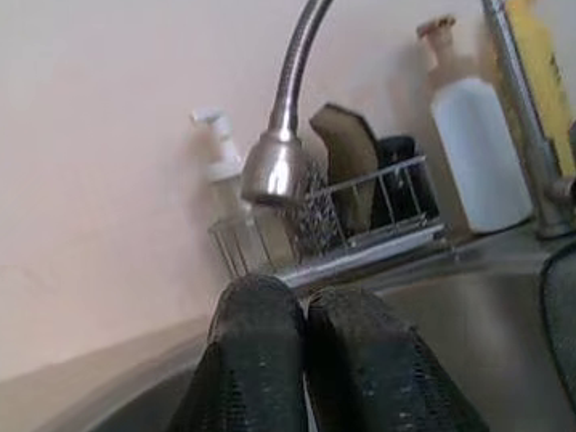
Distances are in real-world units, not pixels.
Q1. Could you work out the distance between the spot at column 170, row 310 and the spot at column 297, row 175? Answer in a sentence.
A1. In the real scene, the spot at column 170, row 310 and the spot at column 297, row 175 are separated by 0.320 m, point to point.

Q2. Looking at this photo, is the spot at column 297, row 175 or the spot at column 170, row 310 farther from where the picture was taken? Answer in a sentence.
A2. Out of the spot at column 297, row 175 and the spot at column 170, row 310, the one further from the camera is the spot at column 170, row 310.

Q3. Estimate the distance from the camera to the spot at column 215, row 355. Answer in a sentence.
A3. The scene depth at the spot at column 215, row 355 is 0.073 m.

Q4. Can you tell how far the spot at column 7, row 321 is from the camera? Answer in a sentence.
A4. The distance from the camera to the spot at column 7, row 321 comes out to 0.676 m.

Q5. Tell me how far into the scene the spot at column 135, row 153 sits, measured from the camera. Answer in a sentence.
A5. The range from the camera to the spot at column 135, row 153 is 0.651 m.

Q6. What distance separates the spot at column 174, row 288 from the camera? Answer in a sentence.
A6. From the lens, the spot at column 174, row 288 is about 0.662 m away.

Q7. Given 0.4 m, is the spot at column 228, row 217 nearer the camera than that?
A7. No

